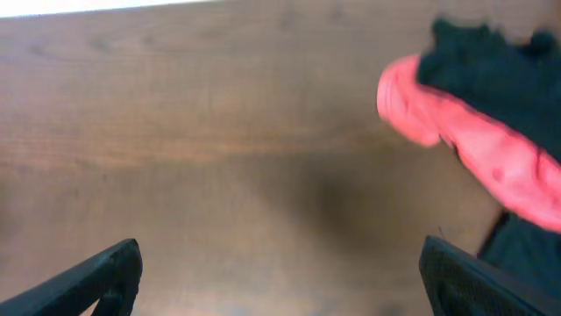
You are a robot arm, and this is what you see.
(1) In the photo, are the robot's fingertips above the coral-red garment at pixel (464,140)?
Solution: no
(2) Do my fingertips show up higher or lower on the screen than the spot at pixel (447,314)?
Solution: higher
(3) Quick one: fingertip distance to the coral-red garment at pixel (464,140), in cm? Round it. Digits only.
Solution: 34
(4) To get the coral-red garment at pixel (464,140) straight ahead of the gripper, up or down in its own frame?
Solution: down
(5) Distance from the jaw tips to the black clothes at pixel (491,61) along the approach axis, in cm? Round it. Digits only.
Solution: 32
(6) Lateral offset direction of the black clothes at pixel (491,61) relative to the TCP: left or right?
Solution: right
